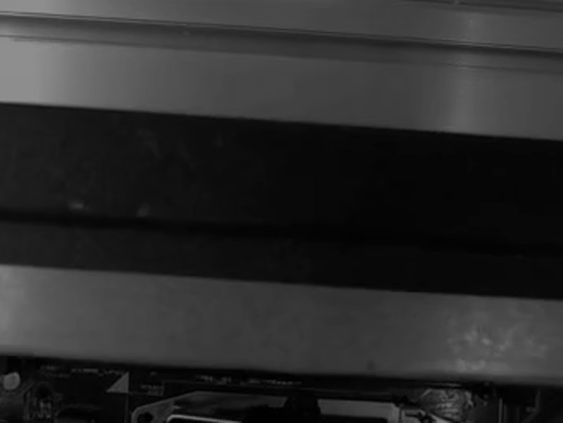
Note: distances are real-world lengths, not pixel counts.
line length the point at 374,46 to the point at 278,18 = 0.04 m
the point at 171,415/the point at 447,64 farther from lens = the point at 447,64
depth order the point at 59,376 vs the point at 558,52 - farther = the point at 558,52
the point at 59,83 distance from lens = 0.21 m
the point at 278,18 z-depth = 0.22 m
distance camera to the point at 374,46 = 0.23 m
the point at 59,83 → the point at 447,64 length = 0.14 m
